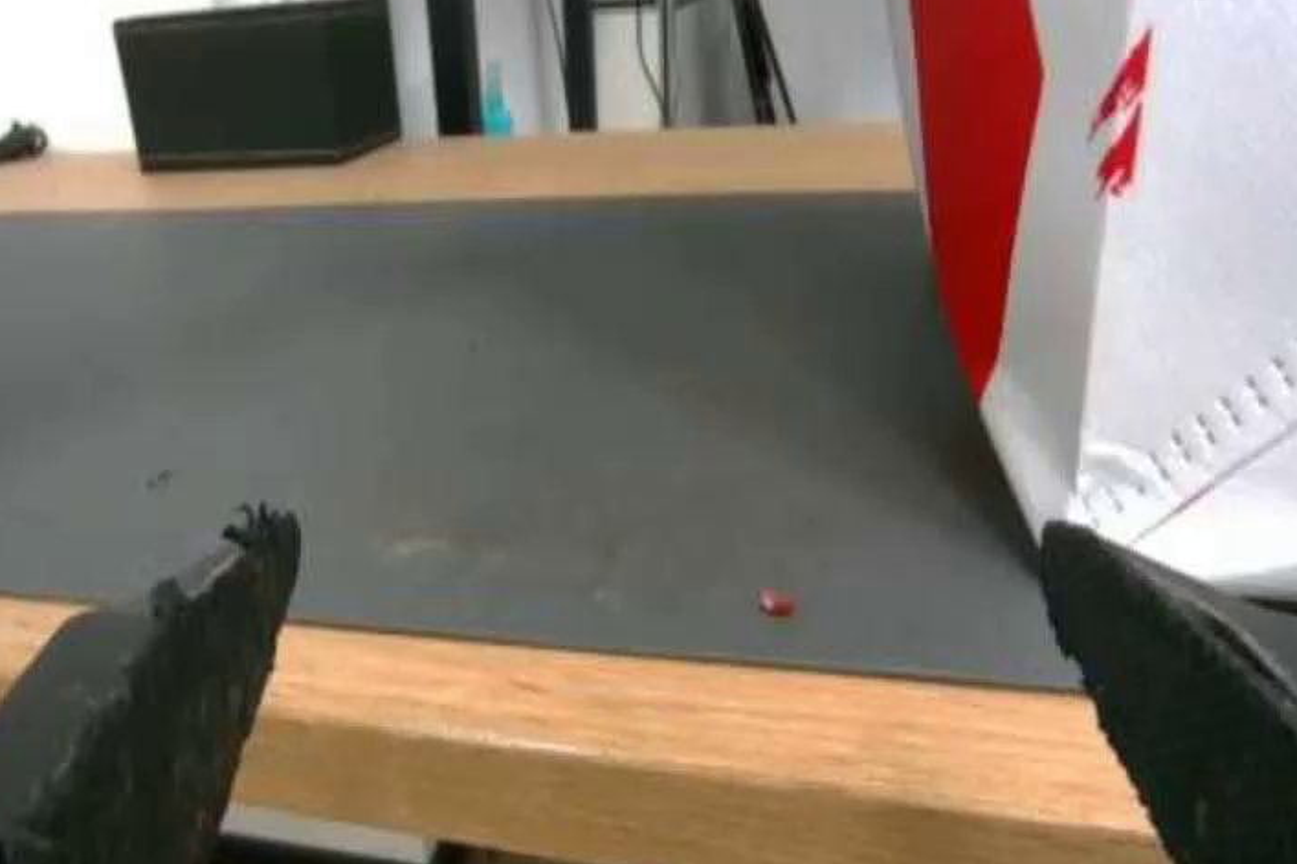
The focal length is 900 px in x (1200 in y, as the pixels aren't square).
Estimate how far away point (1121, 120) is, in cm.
19.5
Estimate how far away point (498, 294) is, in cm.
45.1
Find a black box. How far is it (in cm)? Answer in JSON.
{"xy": [288, 81], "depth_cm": 74.4}
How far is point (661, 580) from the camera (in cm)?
25.5
